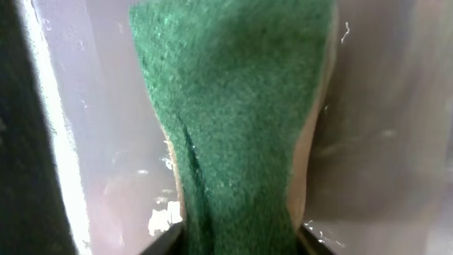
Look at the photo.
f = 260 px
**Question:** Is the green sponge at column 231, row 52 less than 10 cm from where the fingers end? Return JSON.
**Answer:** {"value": true}

